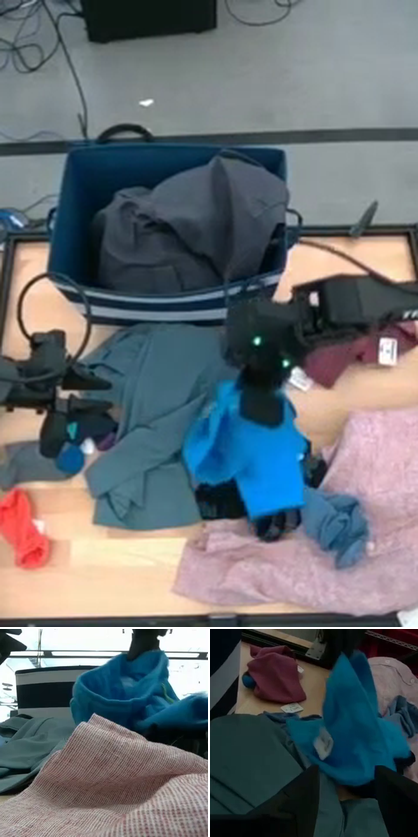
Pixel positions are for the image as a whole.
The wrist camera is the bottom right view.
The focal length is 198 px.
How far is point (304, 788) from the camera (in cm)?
7.5
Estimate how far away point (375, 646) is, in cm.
185.6
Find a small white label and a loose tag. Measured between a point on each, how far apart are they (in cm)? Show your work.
Small white label: at (323, 743), depth ~ 29.0 cm
Loose tag: at (291, 708), depth ~ 47.5 cm
Gap in the image plane ~ 11.6 cm
Depth gap = 47.5 - 29.0 = 18.5 cm
Straight-line distance = sqrt(gap in the image plane**2 + depth gap**2) = sqrt(11.6**2 + 18.5**2) = 21.8 cm
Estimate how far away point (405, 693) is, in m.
0.550
